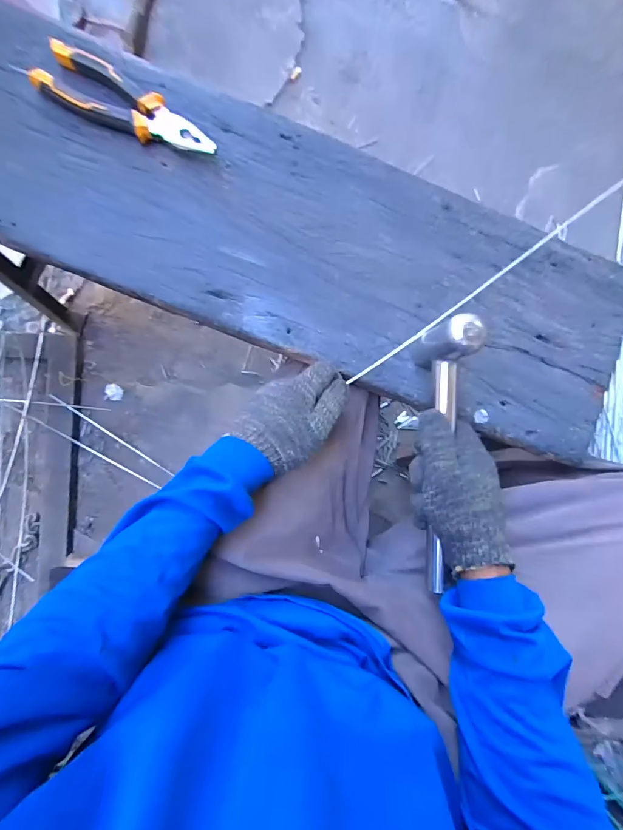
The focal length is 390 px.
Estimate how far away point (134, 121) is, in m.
0.401
